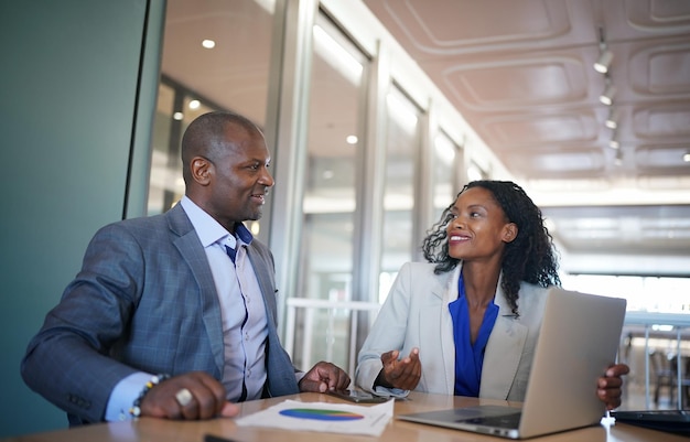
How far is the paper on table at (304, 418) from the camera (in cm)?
104.8
